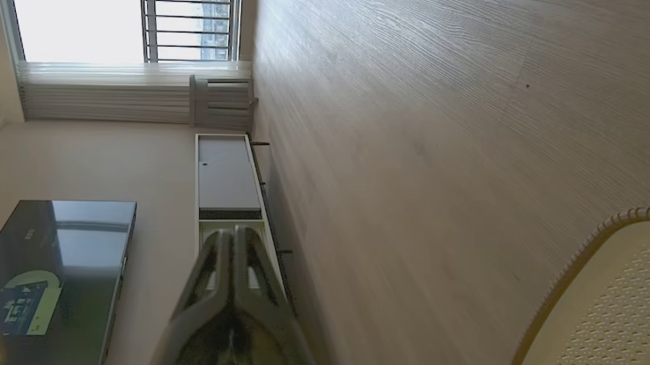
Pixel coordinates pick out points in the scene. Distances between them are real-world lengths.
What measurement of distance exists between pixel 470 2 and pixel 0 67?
12.844 ft

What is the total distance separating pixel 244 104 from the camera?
3620 millimetres

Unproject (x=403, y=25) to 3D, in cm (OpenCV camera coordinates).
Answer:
(18.7, -38.5, 112.1)

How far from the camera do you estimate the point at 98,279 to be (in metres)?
1.954

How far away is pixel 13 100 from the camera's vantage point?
132.88 inches

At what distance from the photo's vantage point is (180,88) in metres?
3.519

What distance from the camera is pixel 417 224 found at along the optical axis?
1.085 m

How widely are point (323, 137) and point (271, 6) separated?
5.006 feet

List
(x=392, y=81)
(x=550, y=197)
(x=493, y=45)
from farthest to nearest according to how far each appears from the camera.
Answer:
(x=392, y=81)
(x=493, y=45)
(x=550, y=197)

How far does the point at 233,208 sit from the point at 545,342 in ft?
5.789

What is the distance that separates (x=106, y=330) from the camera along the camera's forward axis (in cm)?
173.7

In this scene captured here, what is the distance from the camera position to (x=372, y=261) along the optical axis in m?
1.344

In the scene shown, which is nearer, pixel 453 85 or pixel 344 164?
pixel 453 85

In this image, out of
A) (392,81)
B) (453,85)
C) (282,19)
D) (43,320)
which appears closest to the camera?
(453,85)

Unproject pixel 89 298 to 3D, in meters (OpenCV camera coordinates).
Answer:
(-1.078, 0.546, 1.856)

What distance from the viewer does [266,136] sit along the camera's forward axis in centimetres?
308.9

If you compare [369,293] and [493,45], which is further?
[369,293]

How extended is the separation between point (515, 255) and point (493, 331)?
152mm

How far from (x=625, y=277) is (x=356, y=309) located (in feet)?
3.648

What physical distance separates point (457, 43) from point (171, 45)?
3438 mm

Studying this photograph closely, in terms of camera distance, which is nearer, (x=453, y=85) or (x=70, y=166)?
(x=453, y=85)

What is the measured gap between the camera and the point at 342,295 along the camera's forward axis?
1635mm

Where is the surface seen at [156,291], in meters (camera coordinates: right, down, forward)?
(-0.827, 0.547, 2.057)
